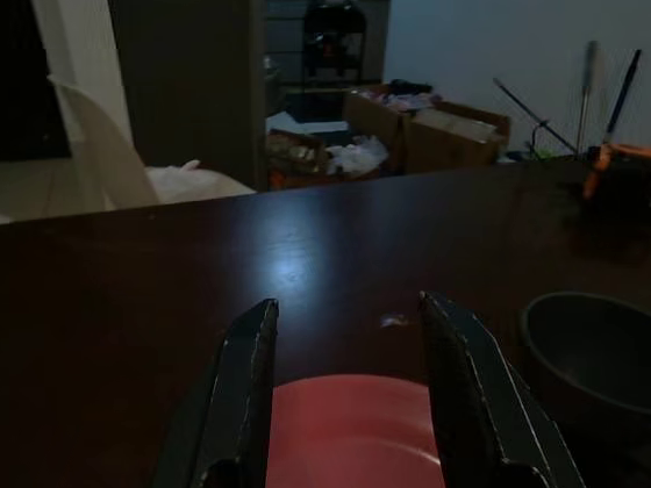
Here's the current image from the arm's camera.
Query: depth from camera for point (501, 375)
(Unit: m) A rough figure will do.
Result: Point (501, 375) is at a depth of 0.08 m.
Query: whats closer to the camera point (161, 184) or point (449, 308)
Result: Between point (161, 184) and point (449, 308), the one that comes first in depth is point (449, 308).
Query: what depth is point (191, 445) at
(Unit: m) A rough figure will do.
Result: Looking through the camera, point (191, 445) is about 0.07 m away.
Query: Work out which of point (291, 392) and point (353, 330) is closer to the camera.
Result: Of the two, point (291, 392) and point (353, 330), the one nearest the camera is point (291, 392).
Query: How far into the scene is point (181, 453), counting from the camera in m? A rough figure will do.
Result: Seen from the camera, point (181, 453) lies at a depth of 0.07 m.
